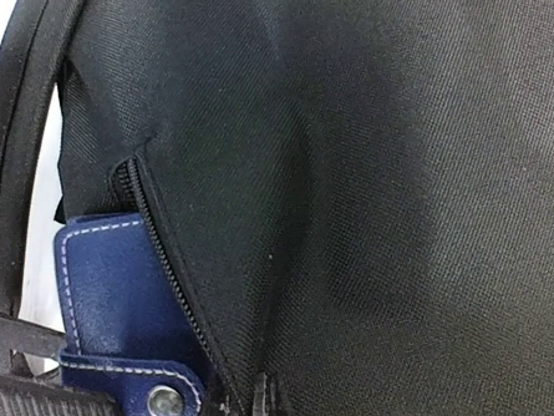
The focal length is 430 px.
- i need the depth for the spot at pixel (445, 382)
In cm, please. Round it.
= 11
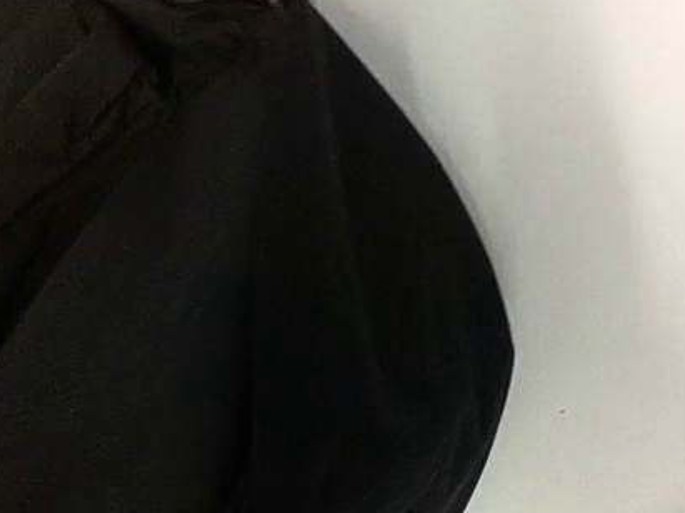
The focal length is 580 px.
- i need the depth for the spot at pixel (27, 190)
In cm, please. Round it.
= 24
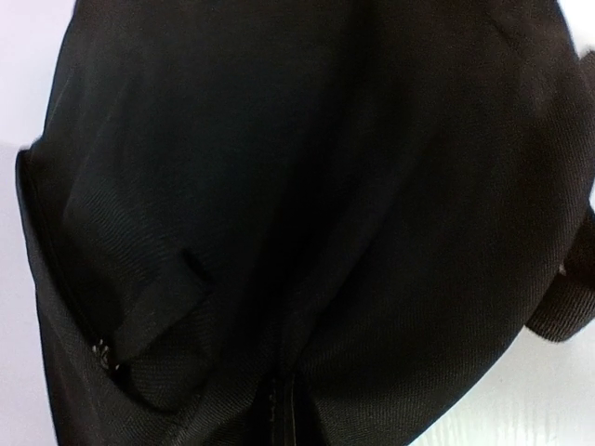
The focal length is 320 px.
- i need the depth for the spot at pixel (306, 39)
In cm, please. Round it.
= 10
